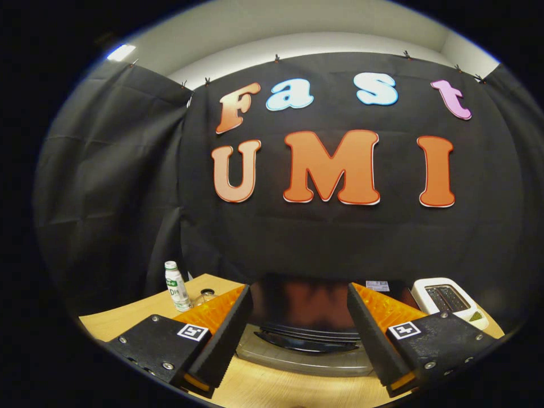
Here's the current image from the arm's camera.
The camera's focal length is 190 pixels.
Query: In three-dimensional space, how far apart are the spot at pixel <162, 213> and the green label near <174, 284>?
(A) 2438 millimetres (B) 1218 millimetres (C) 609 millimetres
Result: C
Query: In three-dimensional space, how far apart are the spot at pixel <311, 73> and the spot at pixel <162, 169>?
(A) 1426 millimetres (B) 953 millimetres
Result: B
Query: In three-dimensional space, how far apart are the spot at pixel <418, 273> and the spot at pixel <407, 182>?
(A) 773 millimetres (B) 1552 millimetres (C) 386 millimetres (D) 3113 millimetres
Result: C
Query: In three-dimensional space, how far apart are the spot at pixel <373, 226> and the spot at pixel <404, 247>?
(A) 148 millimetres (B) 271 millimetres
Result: A
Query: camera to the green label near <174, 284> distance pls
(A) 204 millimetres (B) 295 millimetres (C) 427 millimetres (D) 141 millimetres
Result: C
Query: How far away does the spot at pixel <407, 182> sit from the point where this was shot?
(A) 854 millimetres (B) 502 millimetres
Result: B
